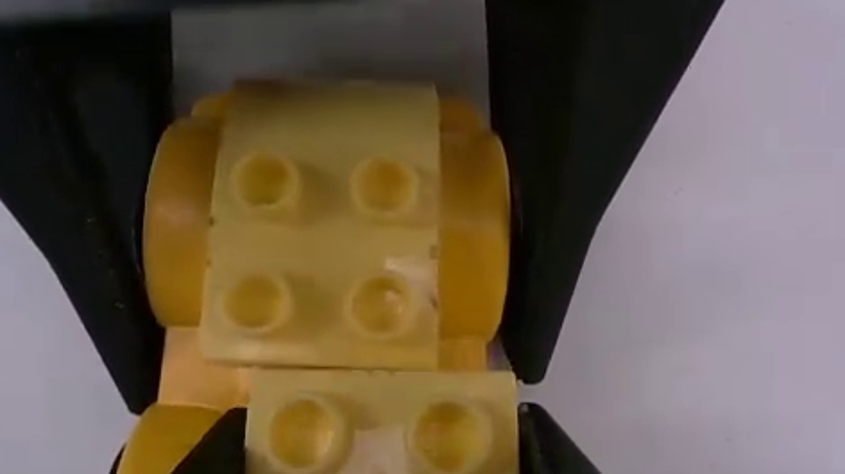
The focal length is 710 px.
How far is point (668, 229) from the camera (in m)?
0.137
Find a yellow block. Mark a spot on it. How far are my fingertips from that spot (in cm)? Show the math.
Where the fingertips would meet: pixel (381, 446), depth: about 9.5 cm
Yellow block: pixel (328, 181), depth: about 9.4 cm
Ahead = object depth - fingertip depth = 9.4 - 9.5 = -0.1 cm
Right of the fingertips: about -0.7 cm
Down from the fingertips: about -3.6 cm
Straight-line distance = sqrt(ahead^2 + right^2 + down^2) = sqrt((-0.1)^2 + (-0.7)^2 + (-3.6)^2) = 3.7 cm
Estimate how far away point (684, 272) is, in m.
0.134
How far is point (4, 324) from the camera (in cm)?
13.1
